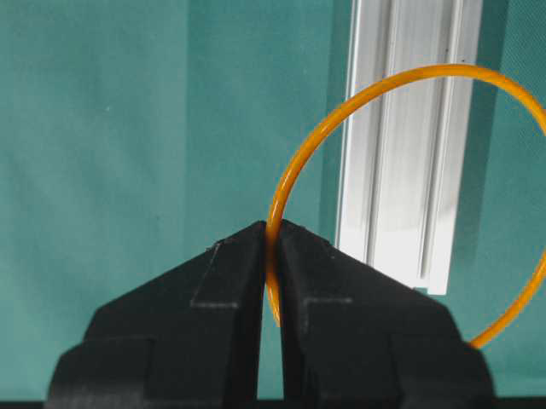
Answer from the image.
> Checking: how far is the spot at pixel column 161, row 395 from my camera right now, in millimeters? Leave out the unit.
65
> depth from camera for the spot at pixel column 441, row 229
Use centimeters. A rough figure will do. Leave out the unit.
30
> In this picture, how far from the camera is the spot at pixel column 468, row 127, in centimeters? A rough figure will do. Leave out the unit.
31
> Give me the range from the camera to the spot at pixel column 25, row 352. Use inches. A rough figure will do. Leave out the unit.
14
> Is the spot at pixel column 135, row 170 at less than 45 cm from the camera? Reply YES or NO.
YES
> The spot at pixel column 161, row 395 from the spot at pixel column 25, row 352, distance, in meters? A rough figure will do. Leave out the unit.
0.33
